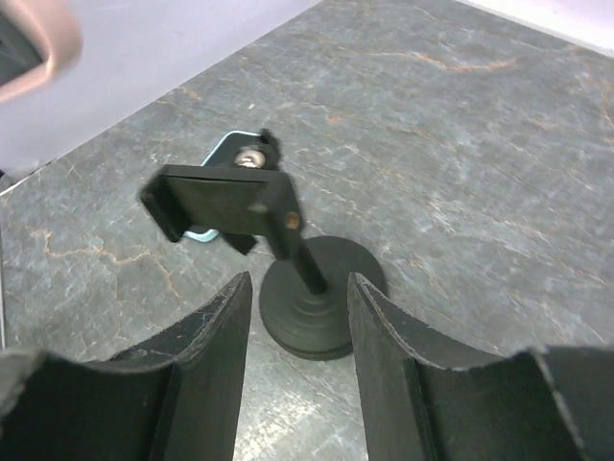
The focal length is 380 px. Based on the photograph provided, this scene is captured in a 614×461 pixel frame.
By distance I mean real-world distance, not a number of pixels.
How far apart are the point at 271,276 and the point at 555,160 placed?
287 mm

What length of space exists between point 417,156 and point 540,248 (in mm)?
147

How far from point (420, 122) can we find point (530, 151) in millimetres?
114

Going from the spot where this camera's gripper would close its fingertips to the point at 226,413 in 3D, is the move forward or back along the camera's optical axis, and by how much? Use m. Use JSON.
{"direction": "back", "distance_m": 0.052}

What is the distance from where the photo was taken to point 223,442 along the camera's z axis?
9.3cm

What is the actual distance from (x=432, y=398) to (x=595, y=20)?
54.9 cm

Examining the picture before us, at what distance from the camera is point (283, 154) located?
44.3cm

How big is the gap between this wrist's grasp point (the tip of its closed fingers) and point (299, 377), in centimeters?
17.8

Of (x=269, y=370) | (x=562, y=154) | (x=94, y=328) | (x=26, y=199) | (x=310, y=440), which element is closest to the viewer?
(x=310, y=440)

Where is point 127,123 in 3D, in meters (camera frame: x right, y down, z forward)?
(-0.272, -0.164, 0.569)

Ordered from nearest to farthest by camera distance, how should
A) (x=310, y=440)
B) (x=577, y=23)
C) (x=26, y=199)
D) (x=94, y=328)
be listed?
1. (x=310, y=440)
2. (x=94, y=328)
3. (x=577, y=23)
4. (x=26, y=199)

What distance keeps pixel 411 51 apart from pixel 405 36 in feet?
0.118

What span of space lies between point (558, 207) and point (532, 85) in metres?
0.164

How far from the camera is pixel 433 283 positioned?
1.029 feet

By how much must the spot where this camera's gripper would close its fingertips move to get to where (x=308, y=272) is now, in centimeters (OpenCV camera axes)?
(0.4, 0.9, 12.8)

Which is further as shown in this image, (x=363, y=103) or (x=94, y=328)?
(x=363, y=103)

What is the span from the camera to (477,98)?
415 mm

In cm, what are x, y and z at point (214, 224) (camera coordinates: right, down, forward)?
(-4.5, -0.3, 18.5)

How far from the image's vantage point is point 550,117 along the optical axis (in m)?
0.376

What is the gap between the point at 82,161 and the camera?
0.543 meters

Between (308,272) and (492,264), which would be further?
(492,264)

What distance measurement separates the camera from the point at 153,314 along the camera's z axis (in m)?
0.367

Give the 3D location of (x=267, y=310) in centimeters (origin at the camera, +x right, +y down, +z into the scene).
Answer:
(-3.3, 6.8, 32.4)

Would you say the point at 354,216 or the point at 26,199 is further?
the point at 26,199

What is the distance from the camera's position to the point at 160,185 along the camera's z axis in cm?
17.6

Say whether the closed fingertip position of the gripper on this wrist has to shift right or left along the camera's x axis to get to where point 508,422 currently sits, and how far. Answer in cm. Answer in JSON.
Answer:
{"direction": "right", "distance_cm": 2.4}

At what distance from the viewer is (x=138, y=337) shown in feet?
1.170
